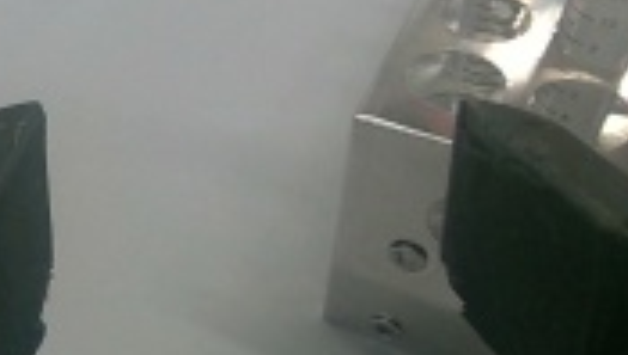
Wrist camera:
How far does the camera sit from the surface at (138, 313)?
202mm, roughly.
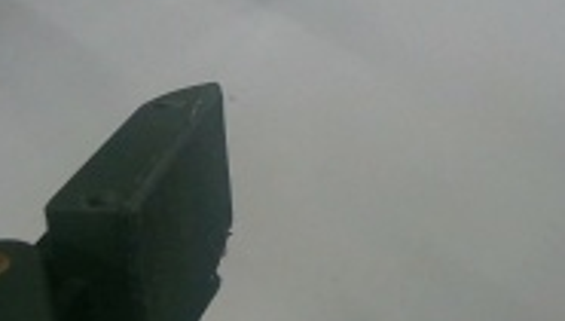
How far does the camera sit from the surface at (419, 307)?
177mm, roughly.
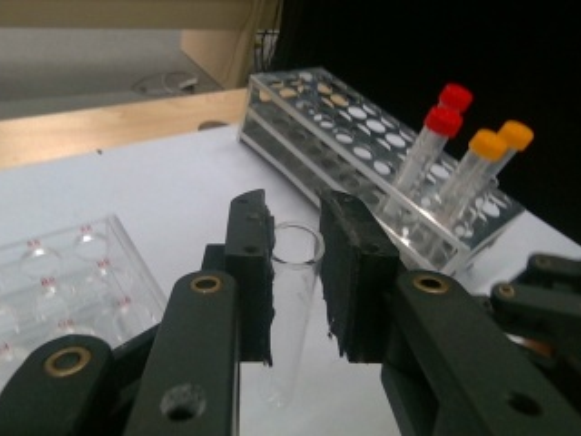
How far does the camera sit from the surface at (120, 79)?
1774mm, roughly.
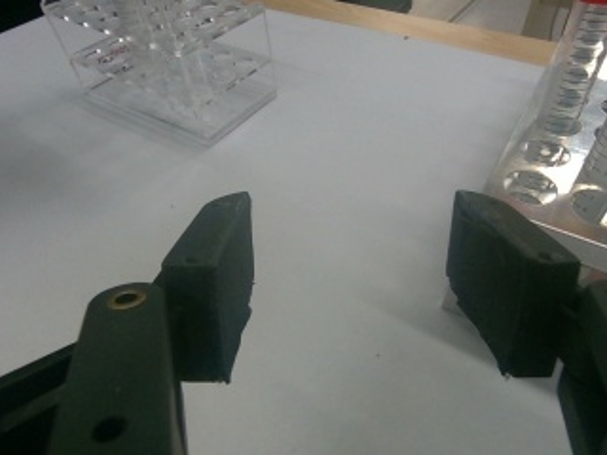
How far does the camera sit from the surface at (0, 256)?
246mm, roughly.
